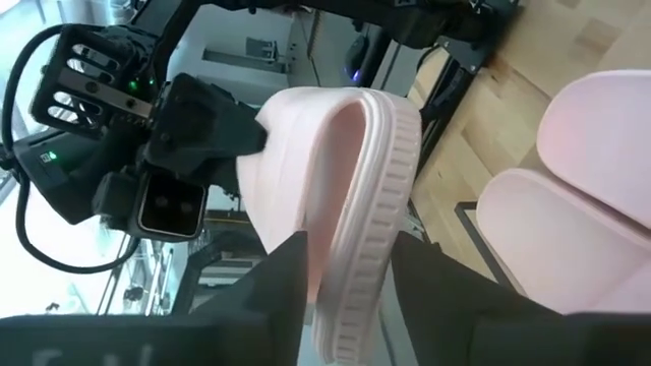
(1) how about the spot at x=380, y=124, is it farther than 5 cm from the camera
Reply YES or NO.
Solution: YES
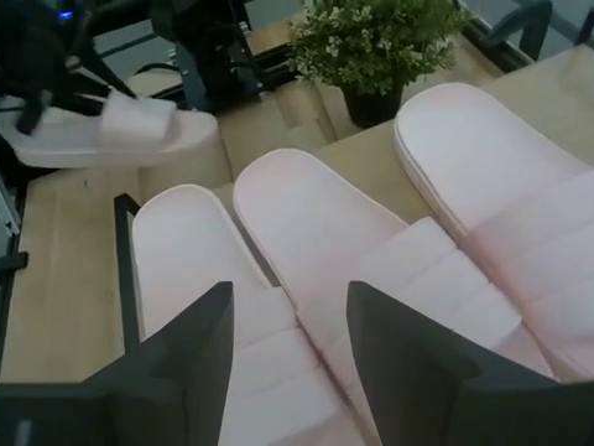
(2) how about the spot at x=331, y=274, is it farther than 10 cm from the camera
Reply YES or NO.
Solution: YES
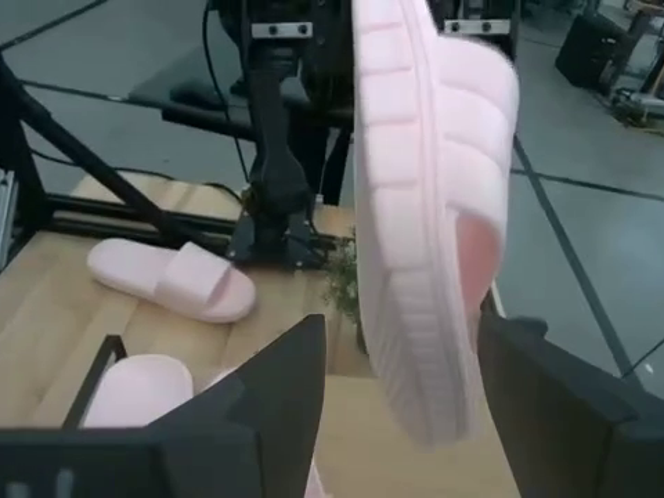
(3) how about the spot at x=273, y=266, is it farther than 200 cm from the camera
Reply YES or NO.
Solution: NO
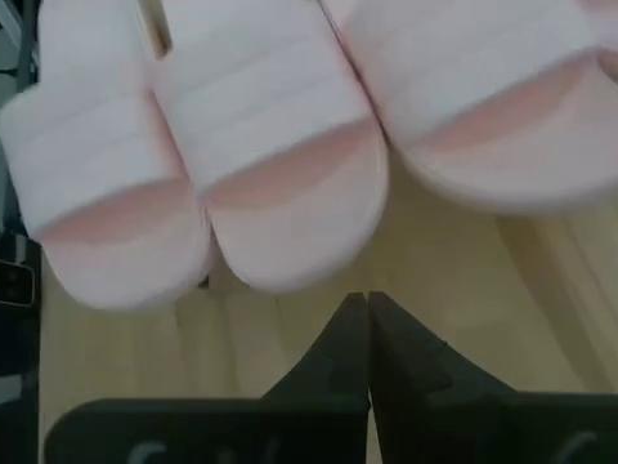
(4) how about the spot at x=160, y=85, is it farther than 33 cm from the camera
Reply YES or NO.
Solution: NO
